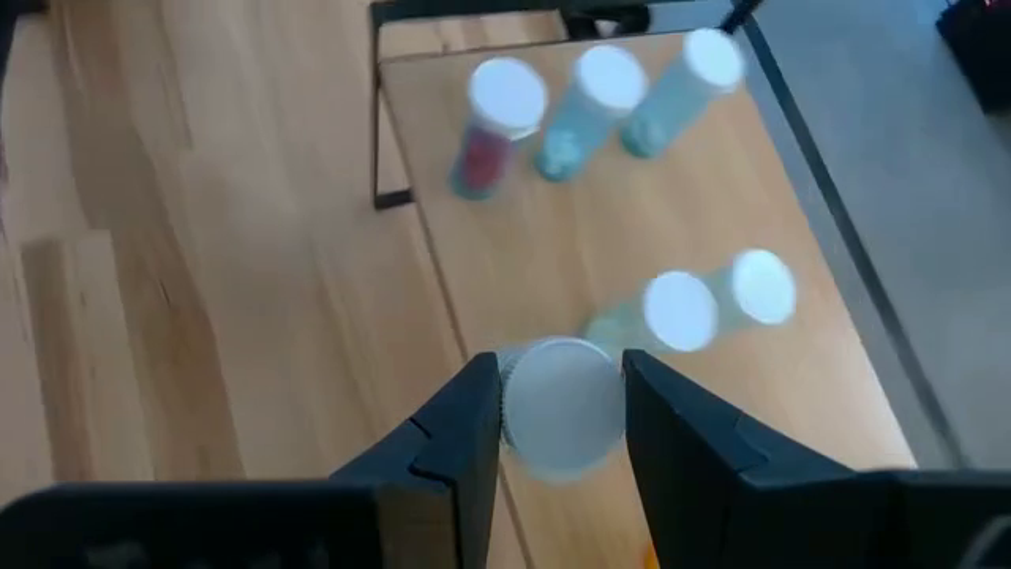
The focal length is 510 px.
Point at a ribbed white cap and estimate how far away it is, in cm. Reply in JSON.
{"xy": [563, 384], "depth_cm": 10.0}
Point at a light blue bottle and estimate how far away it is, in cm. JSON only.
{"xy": [605, 94], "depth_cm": 18.1}
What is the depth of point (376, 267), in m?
0.350
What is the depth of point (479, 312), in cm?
20.9
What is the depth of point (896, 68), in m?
1.936
